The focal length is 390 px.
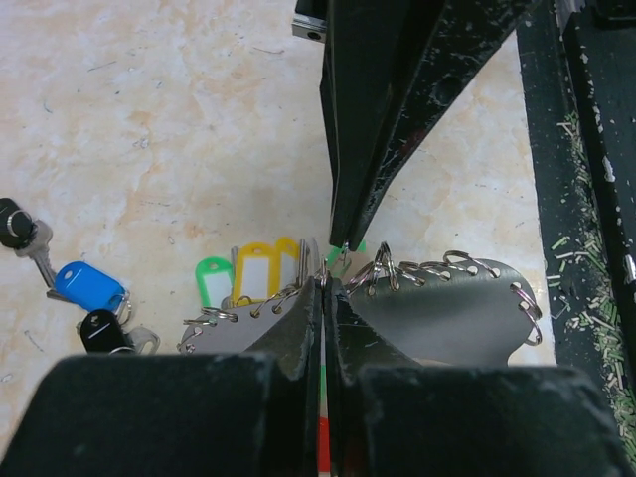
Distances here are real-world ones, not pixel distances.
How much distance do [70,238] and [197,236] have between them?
0.087 m

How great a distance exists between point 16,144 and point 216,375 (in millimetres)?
354

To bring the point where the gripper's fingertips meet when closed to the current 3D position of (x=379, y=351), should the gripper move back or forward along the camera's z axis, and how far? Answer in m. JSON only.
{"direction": "back", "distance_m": 0.067}

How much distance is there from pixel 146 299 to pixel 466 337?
17.7 cm

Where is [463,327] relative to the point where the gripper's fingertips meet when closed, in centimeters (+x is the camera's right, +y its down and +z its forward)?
(5.6, 1.6, 0.6)

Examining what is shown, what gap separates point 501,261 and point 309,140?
0.144m

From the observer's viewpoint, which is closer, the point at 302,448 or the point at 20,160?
the point at 302,448

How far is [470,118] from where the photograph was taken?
262mm

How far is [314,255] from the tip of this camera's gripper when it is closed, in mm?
80

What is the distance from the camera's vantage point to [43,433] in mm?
30

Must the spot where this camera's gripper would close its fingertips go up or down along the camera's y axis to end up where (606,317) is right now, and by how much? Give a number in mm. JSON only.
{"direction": "down", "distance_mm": 24}

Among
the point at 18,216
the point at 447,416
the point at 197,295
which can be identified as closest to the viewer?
the point at 447,416

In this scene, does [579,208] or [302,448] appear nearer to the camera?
[302,448]

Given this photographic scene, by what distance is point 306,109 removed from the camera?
0.914 ft

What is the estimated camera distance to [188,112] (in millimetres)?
289

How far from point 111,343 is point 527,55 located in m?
0.355

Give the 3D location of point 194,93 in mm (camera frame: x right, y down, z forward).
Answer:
(-99, -112, 297)

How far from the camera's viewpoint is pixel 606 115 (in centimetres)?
24.9

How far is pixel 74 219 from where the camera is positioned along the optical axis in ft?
0.844

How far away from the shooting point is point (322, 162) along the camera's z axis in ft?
0.844

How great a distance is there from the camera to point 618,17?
0.906 feet

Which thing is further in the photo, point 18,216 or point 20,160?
point 20,160

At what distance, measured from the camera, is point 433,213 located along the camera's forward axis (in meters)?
0.234

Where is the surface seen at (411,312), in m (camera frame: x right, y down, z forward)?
(0.036, 0.030, 0.157)

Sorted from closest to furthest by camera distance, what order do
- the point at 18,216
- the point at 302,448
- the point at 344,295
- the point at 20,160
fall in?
1. the point at 302,448
2. the point at 344,295
3. the point at 18,216
4. the point at 20,160

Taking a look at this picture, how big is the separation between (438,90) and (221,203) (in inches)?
7.38

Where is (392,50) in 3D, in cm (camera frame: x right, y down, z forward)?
(1.6, -4.3, 8.7)
